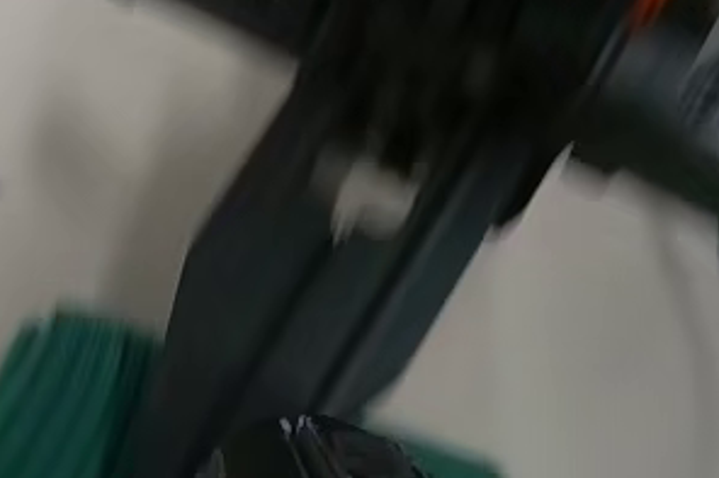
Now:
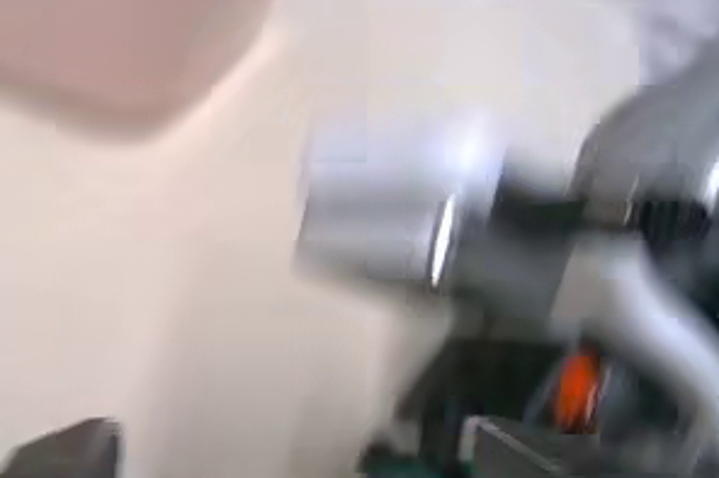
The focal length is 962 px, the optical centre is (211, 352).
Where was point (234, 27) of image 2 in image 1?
out of view
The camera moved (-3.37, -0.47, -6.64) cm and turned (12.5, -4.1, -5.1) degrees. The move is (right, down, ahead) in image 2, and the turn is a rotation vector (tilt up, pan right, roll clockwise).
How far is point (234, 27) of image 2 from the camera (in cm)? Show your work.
Match in image 1: out of view, so can't triangulate
Depth ≈ 38.8 cm
